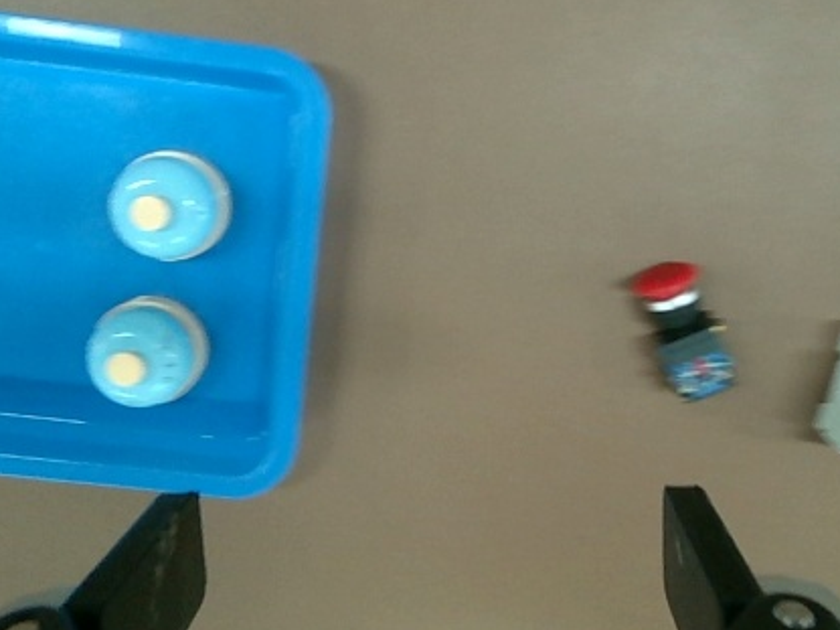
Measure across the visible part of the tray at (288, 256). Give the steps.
True span ≈ 26.0 cm
Edge pixels: (40, 479), (85, 26)
Apparent span = √((85 − 40)² + (479 − 26)²) = 455 px
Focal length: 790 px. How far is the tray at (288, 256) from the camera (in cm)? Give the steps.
Depth = focal length × true span / apparent span = 790 × 26.0 / 455 = 45.1 cm
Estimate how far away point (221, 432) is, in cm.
48.1
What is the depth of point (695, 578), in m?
0.124
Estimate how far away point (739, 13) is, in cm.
46.6
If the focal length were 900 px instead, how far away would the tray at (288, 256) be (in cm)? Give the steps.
Depth = focal length × true span / apparent span = 900 × 26.0 / 455 = 51.4 cm
